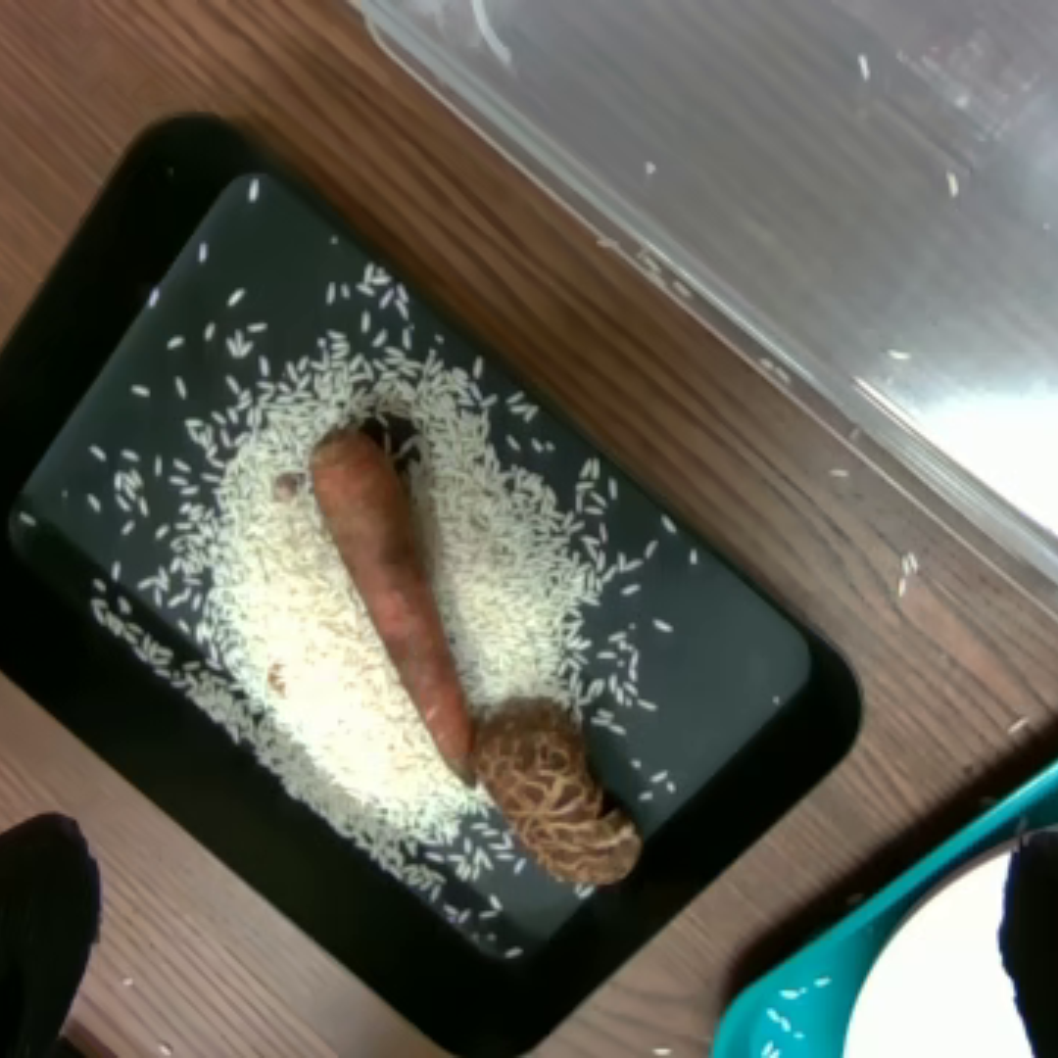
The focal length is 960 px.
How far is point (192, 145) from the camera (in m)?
0.30
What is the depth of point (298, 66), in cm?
29.7
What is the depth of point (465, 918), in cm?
34.6
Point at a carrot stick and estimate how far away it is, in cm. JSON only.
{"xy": [351, 468], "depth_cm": 29.6}
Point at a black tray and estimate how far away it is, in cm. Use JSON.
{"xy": [480, 953], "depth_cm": 34.7}
